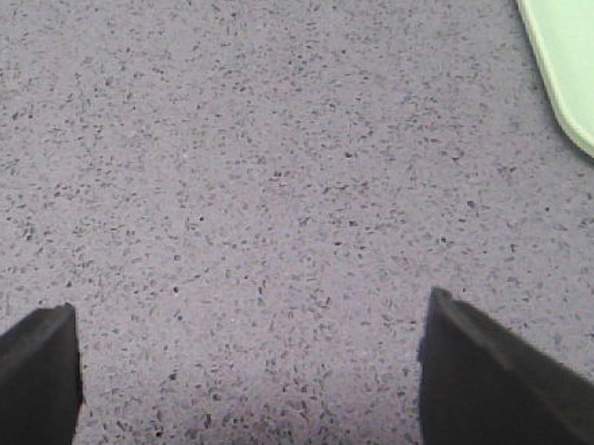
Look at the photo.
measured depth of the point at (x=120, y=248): 0.257 m
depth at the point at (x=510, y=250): 0.262 m
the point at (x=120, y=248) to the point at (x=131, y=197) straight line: 0.024 m
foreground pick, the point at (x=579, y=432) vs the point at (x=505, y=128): the point at (x=579, y=432)
